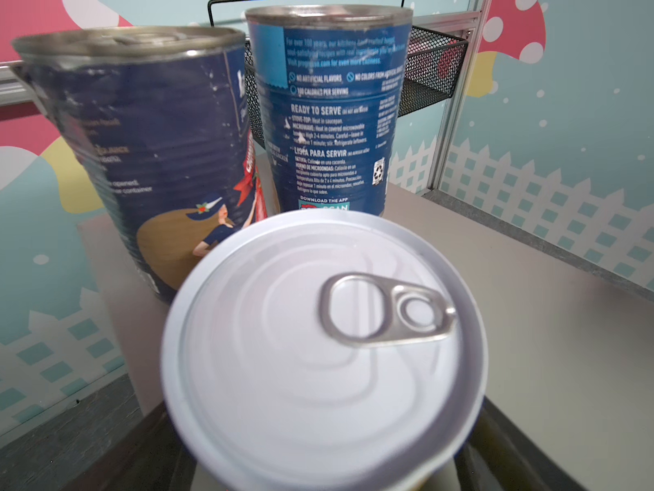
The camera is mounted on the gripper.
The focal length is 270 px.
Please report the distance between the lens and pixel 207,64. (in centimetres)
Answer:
It's about 8.8 cm away.
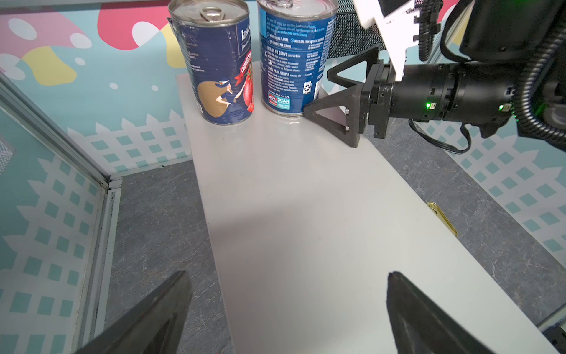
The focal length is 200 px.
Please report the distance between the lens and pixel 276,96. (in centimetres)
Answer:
It's about 25.3 cm away.
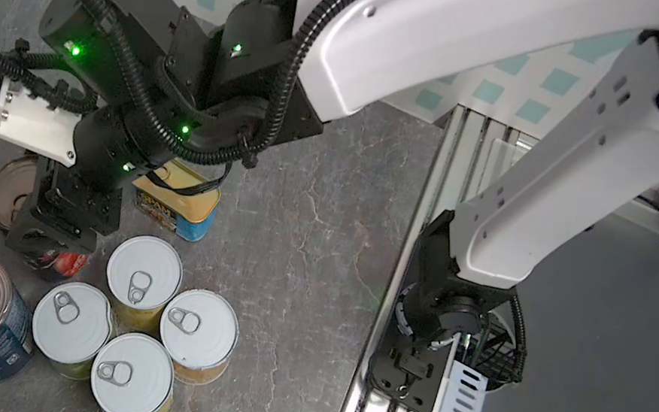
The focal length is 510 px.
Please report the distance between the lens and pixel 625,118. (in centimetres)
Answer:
It's about 35.2 cm away.
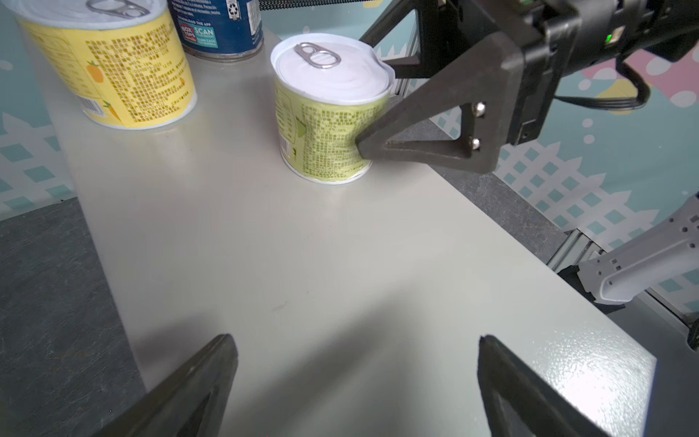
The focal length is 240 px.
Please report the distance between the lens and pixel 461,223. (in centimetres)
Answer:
It's about 17.6 cm away.
